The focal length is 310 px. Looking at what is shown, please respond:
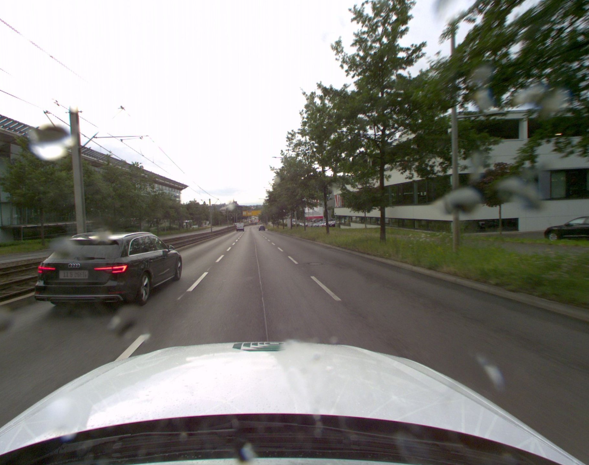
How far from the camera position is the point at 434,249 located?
35.4ft

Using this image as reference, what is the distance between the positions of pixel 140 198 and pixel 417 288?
51.5m

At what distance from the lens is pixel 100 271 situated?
4361mm

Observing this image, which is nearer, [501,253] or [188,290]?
[188,290]

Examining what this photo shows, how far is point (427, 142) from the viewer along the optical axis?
520 inches

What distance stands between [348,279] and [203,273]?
442 centimetres

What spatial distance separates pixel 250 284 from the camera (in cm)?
800

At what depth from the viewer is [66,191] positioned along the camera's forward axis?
31.1 meters

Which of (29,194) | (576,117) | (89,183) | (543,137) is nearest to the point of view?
(576,117)

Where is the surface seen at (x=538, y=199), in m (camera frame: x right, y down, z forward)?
(20.79, -2.85, 30.06)

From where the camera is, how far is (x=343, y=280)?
28.3 ft

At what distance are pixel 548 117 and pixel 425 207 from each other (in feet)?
88.2

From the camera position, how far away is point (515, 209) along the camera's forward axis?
97.7 ft

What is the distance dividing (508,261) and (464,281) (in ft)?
5.96

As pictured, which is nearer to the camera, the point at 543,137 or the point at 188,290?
the point at 188,290

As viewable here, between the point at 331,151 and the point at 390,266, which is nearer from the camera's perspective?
the point at 390,266

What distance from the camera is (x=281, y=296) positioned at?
6677mm

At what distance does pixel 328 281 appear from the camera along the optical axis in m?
8.44

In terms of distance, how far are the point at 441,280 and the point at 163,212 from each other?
6302 centimetres

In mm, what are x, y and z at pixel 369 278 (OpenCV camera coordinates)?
(1973, 1229, 8958)

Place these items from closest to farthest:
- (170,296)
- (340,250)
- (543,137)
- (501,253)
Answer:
(170,296), (543,137), (501,253), (340,250)

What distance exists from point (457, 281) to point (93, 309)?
7.93 meters

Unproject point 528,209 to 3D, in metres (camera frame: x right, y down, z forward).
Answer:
(19.92, -2.01, 29.95)
